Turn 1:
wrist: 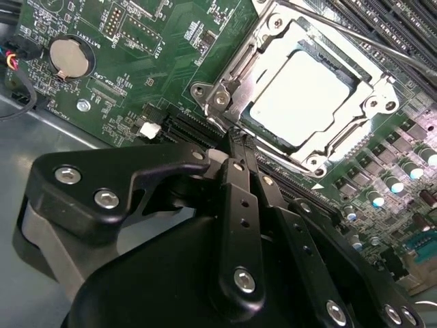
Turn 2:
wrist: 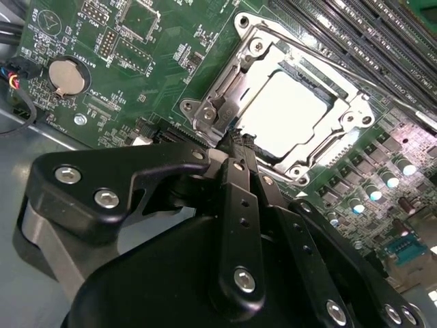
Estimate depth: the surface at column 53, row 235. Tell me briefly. 2.6 inches from the camera.
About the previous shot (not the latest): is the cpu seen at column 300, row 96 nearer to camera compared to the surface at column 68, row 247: No.
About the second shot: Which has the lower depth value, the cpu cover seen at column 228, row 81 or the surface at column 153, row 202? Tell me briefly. Going with the surface at column 153, row 202.
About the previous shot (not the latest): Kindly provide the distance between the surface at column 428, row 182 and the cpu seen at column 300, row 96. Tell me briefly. 4.5 inches or so.
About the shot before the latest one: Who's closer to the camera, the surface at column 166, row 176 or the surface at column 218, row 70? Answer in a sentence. The surface at column 166, row 176 is nearer.
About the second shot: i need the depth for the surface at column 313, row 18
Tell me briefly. Roughly 5.3 inches from the viewpoint.
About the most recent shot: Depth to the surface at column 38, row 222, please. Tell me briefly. Roughly 2.7 inches from the viewpoint.
